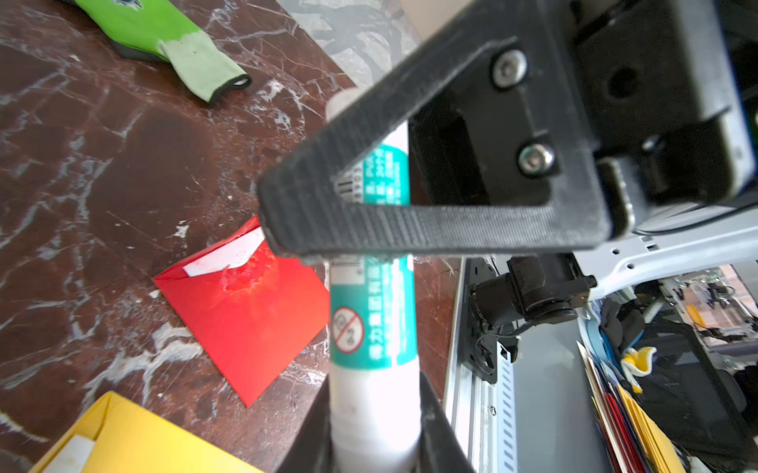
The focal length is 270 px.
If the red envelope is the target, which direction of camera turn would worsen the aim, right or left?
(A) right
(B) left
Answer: (A) right
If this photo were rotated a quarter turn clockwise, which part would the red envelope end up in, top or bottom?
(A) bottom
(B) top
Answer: (B) top
